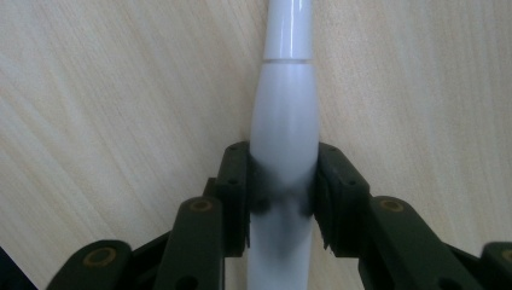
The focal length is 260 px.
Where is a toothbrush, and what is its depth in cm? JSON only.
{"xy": [283, 149], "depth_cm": 8.0}
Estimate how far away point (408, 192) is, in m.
0.118
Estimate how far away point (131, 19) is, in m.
0.095
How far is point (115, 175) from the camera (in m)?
0.115
